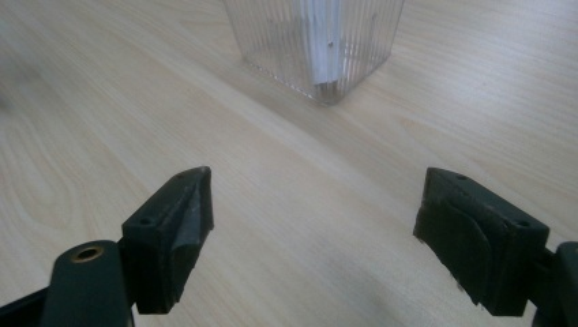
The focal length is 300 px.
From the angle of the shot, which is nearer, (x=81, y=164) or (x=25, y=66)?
(x=81, y=164)

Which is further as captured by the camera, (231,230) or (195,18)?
(195,18)

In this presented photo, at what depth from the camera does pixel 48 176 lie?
204 millimetres

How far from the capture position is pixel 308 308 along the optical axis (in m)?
0.142

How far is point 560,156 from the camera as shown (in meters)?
0.175

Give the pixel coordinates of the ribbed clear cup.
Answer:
[314,47]

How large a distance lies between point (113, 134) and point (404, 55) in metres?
0.234

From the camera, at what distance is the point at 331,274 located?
15.0 centimetres

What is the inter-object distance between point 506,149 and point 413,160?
5.7cm

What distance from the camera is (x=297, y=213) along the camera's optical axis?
0.558 ft

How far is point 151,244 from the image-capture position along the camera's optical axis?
0.065 m

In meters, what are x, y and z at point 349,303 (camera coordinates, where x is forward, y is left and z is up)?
(0.141, -0.029, -0.067)

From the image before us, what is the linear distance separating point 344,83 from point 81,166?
193 mm

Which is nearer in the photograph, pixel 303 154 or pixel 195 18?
pixel 303 154

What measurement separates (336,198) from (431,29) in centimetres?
18.6

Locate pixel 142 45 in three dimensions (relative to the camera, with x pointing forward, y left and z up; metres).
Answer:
(0.285, 0.141, 0.114)

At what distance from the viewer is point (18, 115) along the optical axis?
24.4 cm

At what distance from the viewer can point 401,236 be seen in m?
0.157
